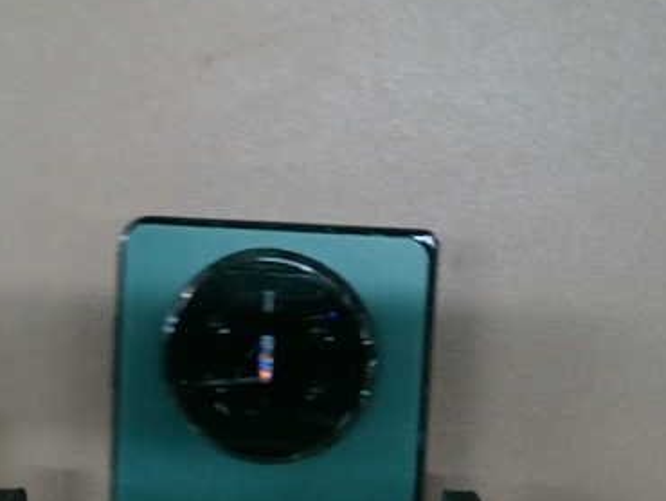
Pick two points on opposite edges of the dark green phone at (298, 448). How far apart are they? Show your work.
Physical span ≈ 6.9 cm
Edge pixels: (115, 440), (422, 455)
Span in the image = √((422 − 115)² + (455 − 440)²) = 307 px
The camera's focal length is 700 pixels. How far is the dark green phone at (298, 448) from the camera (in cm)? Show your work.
Depth = focal length × physical span / span in the image = 700 × 6.9 / 307 = 15.7 cm
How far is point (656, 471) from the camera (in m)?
0.16
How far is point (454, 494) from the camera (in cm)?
14.4
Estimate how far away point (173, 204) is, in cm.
16.7
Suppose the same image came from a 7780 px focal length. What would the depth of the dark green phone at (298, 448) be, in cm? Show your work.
Depth = focal length × physical span / span in the image = 7780 × 6.9 / 307 = 174.9 cm
